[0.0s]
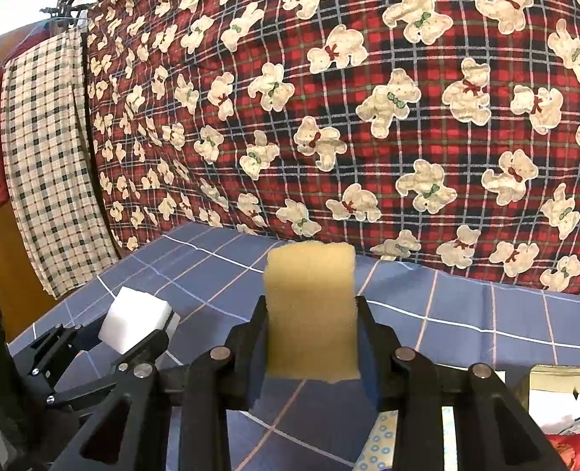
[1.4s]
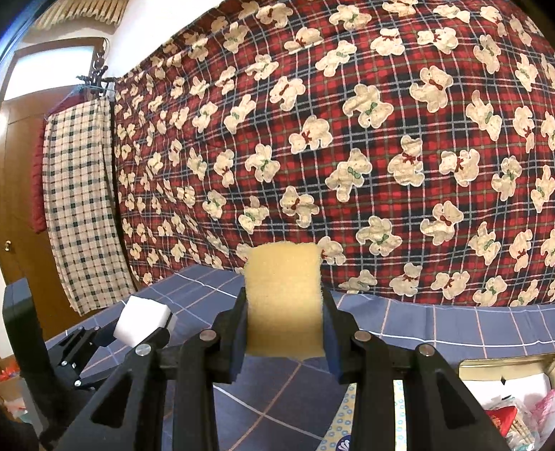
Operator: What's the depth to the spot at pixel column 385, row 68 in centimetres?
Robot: 23.9 centimetres
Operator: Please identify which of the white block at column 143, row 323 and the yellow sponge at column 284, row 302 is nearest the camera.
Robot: the yellow sponge
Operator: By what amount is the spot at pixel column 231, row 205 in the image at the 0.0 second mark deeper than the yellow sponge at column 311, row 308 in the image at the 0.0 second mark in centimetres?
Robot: 38.6 centimetres
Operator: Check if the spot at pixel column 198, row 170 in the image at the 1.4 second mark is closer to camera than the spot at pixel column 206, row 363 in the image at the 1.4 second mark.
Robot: no
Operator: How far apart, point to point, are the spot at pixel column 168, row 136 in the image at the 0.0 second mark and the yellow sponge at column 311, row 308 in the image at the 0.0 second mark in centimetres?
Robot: 50.2 centimetres
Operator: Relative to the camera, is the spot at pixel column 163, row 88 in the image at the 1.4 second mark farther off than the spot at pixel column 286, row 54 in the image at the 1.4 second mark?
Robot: yes
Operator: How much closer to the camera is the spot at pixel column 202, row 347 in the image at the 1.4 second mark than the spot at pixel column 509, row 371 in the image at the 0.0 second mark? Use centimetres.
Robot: 9.9 centimetres
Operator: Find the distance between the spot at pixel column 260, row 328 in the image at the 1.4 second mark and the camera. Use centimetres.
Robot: 10.1 centimetres
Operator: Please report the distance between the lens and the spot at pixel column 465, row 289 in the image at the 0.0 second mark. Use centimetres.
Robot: 28.8 centimetres
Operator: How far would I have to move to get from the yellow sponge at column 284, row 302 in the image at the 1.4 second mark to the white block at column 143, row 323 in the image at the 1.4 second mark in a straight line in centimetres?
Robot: 15.7 centimetres
